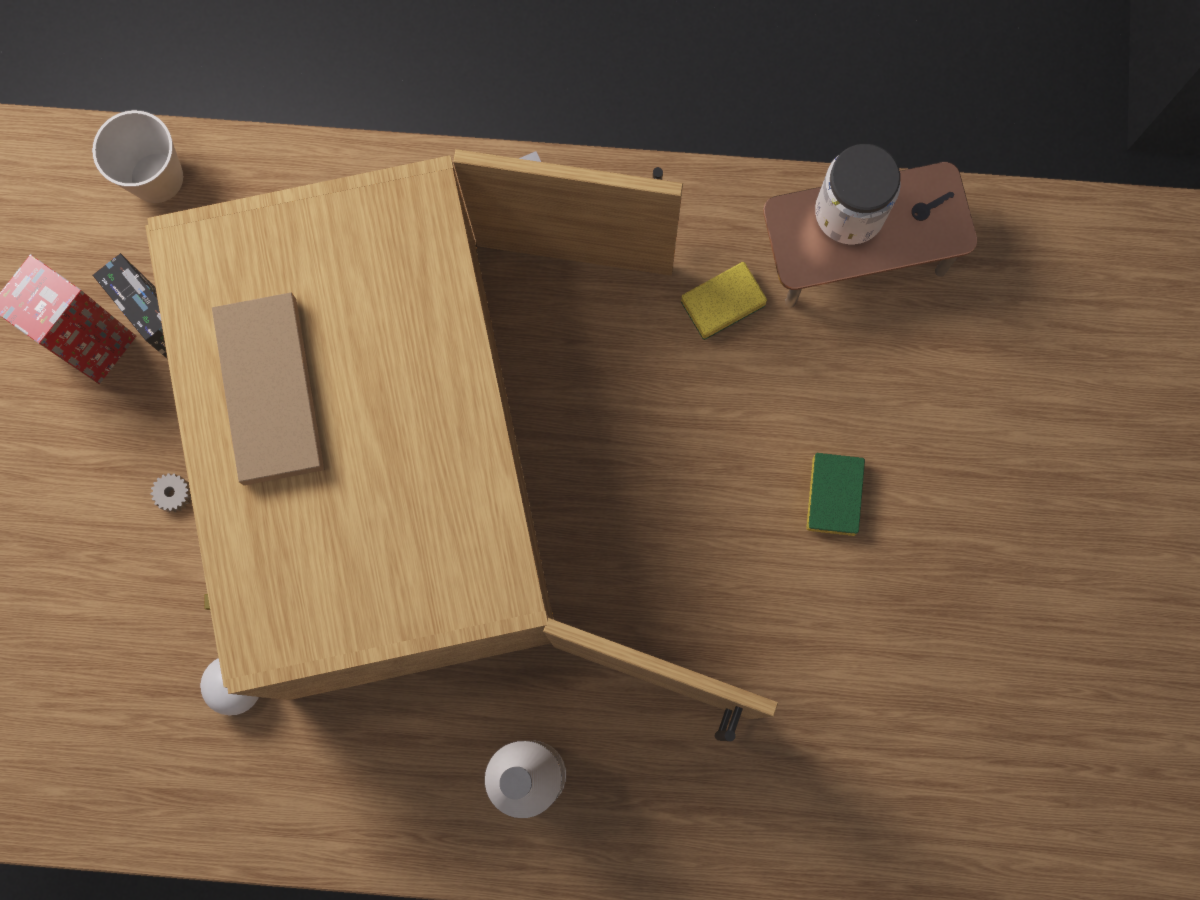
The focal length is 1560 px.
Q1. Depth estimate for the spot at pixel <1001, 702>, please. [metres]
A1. ~1.77 meters.

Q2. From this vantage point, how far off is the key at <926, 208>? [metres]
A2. ~1.77 meters.

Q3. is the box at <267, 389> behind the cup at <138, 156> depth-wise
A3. No.

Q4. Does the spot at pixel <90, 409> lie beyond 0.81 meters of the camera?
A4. Yes.

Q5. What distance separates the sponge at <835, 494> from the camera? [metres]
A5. ~1.79 meters.

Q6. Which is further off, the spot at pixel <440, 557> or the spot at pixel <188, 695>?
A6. The spot at pixel <188, 695>.

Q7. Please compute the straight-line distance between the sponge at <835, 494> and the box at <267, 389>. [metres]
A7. ~0.66 meters.

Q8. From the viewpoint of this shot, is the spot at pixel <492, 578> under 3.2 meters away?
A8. Yes.

